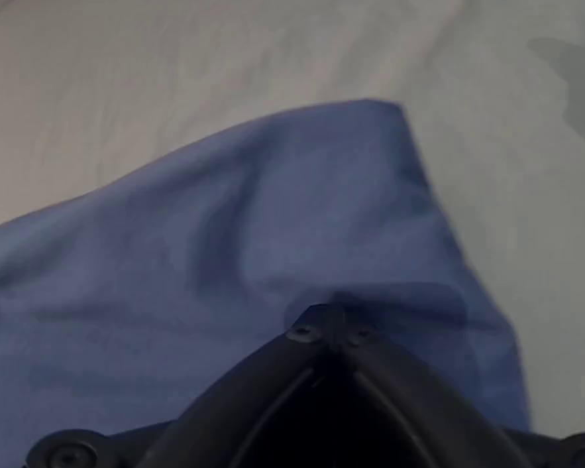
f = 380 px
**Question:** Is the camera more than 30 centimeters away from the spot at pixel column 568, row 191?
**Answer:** Nope.

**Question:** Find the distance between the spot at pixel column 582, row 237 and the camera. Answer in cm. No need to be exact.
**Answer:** 12

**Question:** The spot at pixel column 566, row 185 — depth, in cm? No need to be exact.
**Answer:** 14

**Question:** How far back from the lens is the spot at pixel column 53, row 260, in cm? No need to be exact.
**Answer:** 16

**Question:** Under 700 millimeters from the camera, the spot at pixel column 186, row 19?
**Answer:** Yep.

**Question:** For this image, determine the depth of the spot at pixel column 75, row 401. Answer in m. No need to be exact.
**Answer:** 0.14

